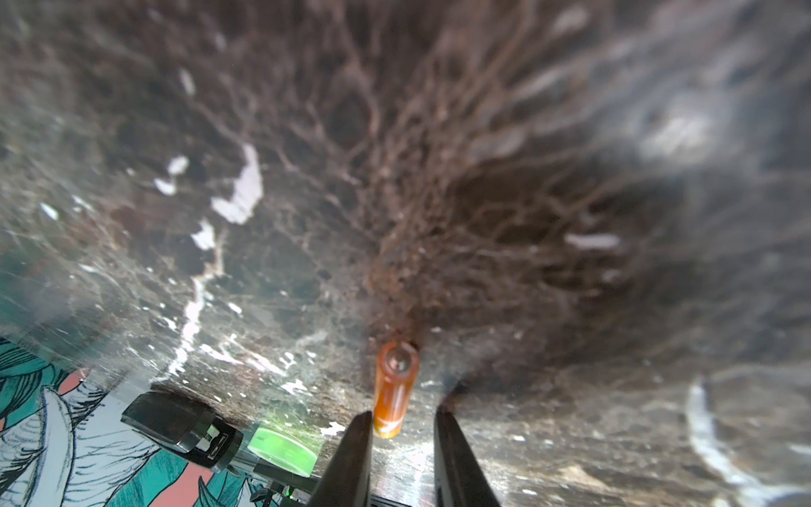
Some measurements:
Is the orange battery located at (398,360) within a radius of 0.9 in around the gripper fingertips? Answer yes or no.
no

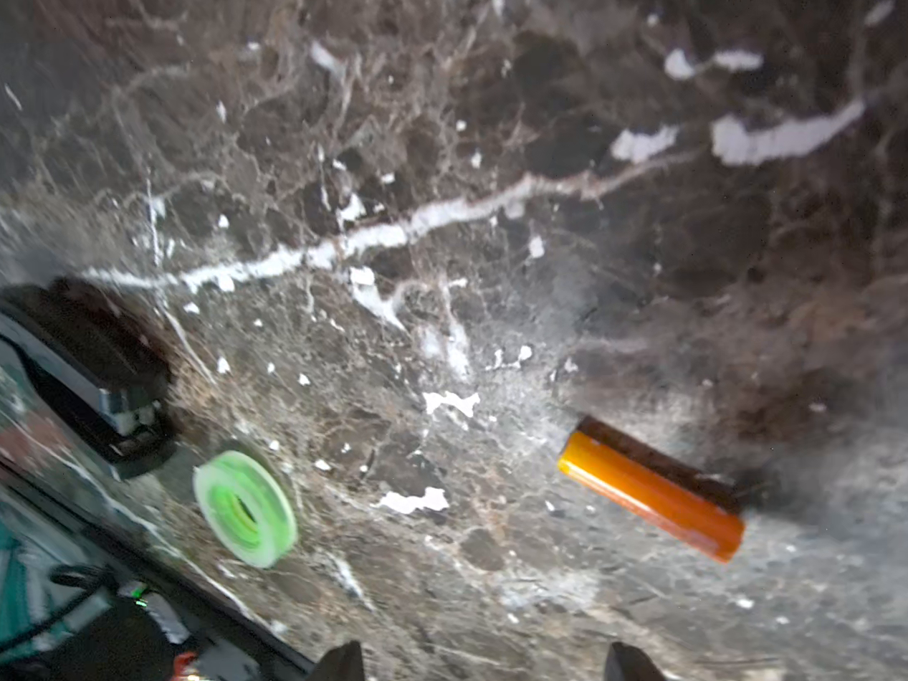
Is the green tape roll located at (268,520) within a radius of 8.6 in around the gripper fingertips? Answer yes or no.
yes

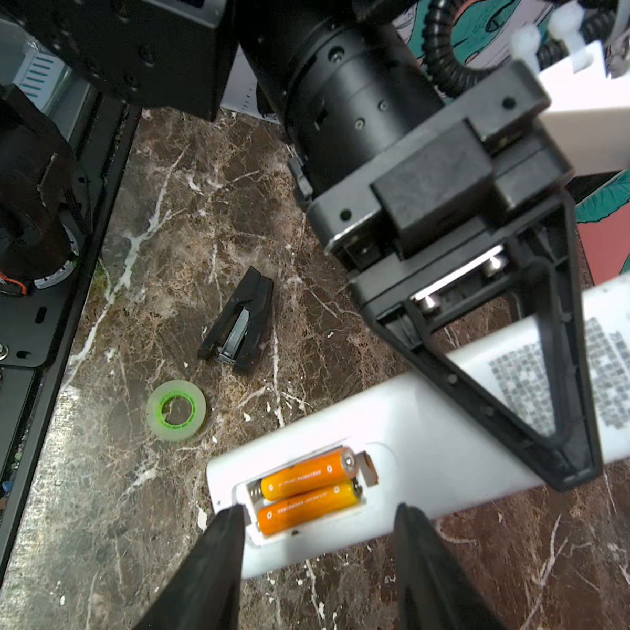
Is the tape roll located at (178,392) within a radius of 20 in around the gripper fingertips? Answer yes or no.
yes

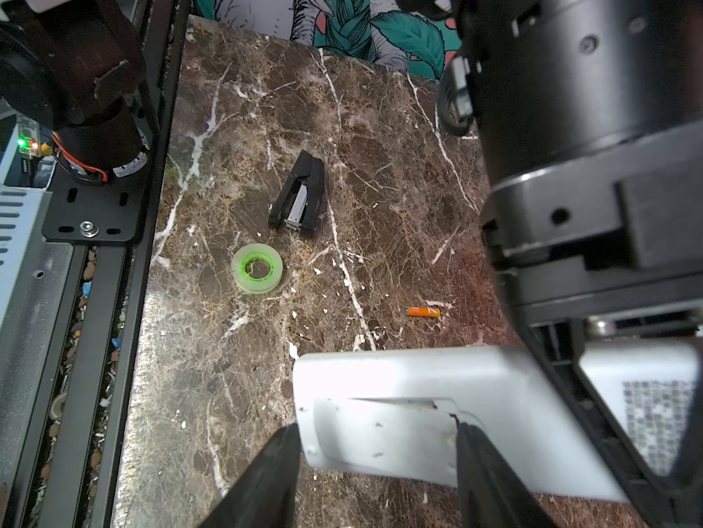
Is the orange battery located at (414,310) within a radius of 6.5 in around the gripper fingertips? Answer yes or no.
no

